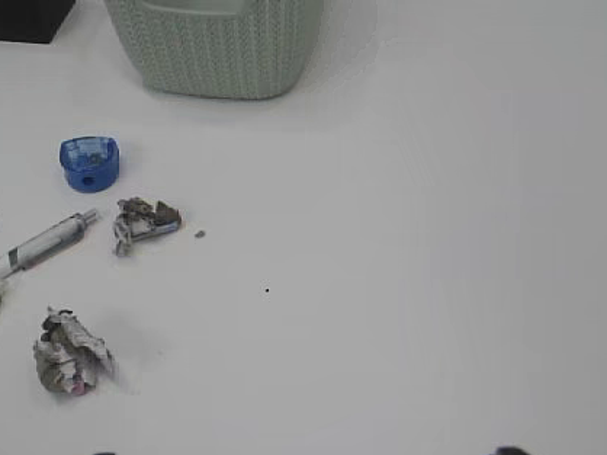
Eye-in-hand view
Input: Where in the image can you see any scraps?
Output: (74, 353)
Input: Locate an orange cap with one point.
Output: not in this picture
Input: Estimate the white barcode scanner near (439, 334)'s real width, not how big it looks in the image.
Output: not found
